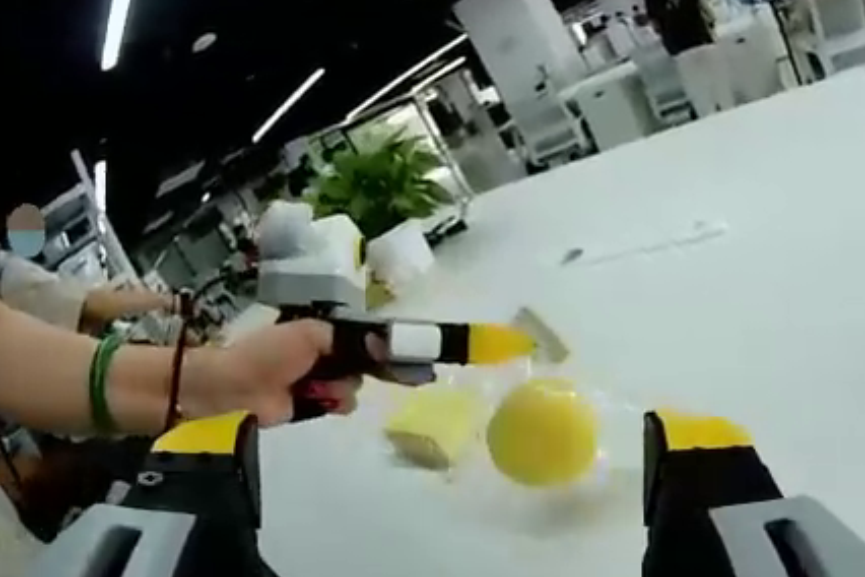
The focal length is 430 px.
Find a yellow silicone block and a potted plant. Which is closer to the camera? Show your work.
Yellow silicone block: at (431, 429), depth ≈ 38.3 cm
Potted plant: at (376, 185), depth ≈ 92.8 cm
Comparison: 38.3 < 92.8
Answer: yellow silicone block
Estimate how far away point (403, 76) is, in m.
5.33
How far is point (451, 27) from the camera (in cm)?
526.8
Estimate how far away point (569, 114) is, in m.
3.29
